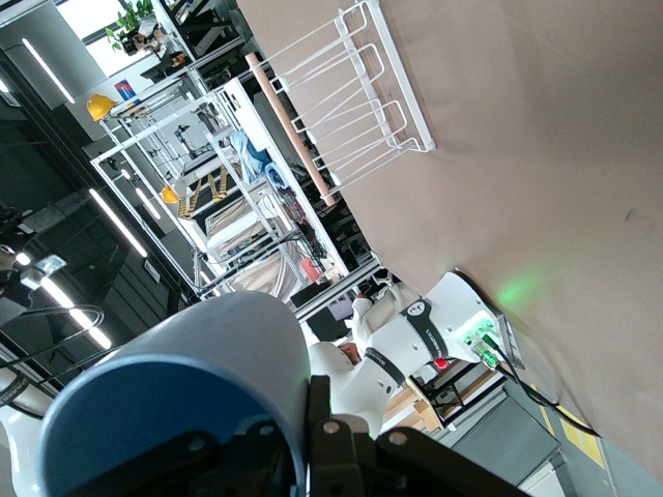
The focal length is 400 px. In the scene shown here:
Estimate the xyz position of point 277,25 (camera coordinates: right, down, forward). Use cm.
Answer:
(-14.3, -56.3, 99.6)

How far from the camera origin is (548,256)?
20.79 inches

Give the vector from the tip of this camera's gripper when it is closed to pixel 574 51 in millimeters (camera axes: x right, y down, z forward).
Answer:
(209, -224, 164)

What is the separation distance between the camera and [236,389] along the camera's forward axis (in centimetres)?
18.8

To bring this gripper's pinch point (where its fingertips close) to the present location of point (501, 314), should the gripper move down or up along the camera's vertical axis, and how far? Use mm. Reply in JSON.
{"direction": "down", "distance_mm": 66}

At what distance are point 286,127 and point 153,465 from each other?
0.556 metres

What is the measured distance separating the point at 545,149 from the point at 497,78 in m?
0.092

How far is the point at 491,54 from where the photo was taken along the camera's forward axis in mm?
413

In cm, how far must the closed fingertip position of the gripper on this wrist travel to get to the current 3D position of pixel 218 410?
4.9

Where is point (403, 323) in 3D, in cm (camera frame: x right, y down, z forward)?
(14.5, 15.4, 83.8)

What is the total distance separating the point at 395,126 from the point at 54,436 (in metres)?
0.693

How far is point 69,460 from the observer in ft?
0.433

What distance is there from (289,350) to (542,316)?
1.973 feet

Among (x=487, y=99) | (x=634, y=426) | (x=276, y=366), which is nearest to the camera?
(x=276, y=366)

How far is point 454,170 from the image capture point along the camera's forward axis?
24.64 inches

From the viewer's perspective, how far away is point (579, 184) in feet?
1.337

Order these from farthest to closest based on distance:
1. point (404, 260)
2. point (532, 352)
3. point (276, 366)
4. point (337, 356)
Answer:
point (404, 260), point (337, 356), point (532, 352), point (276, 366)

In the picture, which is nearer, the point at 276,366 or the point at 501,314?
the point at 276,366

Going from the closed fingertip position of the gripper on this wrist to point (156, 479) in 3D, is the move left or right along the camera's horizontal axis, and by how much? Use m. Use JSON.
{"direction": "left", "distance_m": 0.032}

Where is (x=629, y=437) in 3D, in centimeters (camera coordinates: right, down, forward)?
(45.5, 28.9, 61.2)

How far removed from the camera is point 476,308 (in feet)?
2.588

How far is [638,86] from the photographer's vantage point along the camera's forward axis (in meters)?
0.298

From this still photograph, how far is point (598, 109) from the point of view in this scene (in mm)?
339

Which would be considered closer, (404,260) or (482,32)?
(482,32)

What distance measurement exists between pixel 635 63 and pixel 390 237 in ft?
3.049

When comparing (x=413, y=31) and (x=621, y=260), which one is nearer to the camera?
(x=621, y=260)

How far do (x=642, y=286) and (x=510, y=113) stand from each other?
0.227 m
